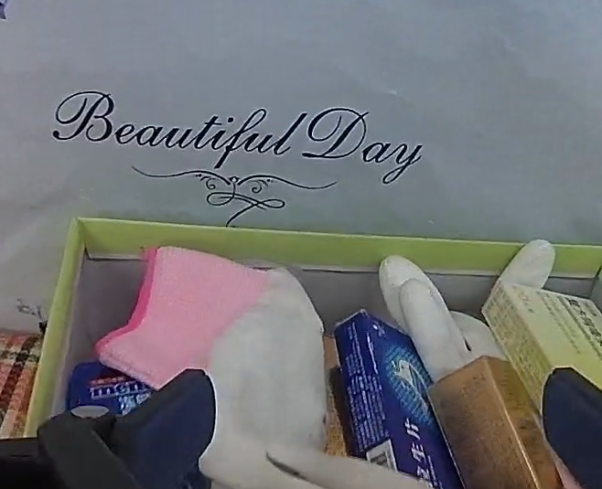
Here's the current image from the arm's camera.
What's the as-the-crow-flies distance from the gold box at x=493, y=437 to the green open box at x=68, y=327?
0.172 m
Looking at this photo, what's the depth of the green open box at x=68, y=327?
0.259 m
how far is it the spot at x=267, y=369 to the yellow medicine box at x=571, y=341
0.147 m
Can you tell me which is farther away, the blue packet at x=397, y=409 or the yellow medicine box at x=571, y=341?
The yellow medicine box
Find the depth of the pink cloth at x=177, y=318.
0.271 m
